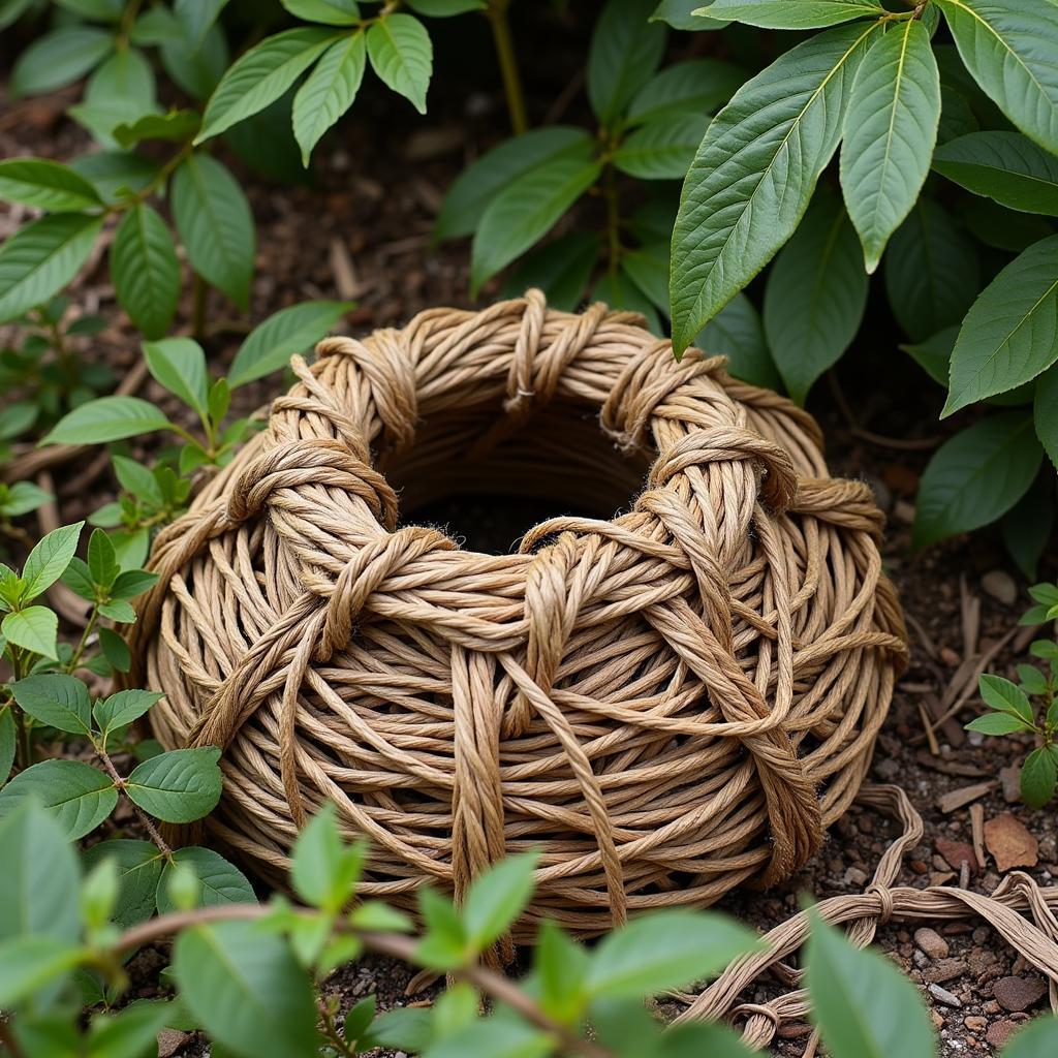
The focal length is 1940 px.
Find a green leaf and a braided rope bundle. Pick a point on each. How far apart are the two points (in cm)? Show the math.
Green leaf: at (756, 174), depth ≈ 72.3 cm
Braided rope bundle: at (539, 646), depth ≈ 68.6 cm
Difference across the image ≈ 19.2 cm
Depth difference = 72.3 - 68.6 = 3.7 cm
Straight-line distance = √(difference across the image² + depth difference²) = √(19.2² + 3.7²) = 19.6 cm
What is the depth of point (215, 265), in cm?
92.5
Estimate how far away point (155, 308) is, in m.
0.913
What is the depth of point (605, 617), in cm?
69.9
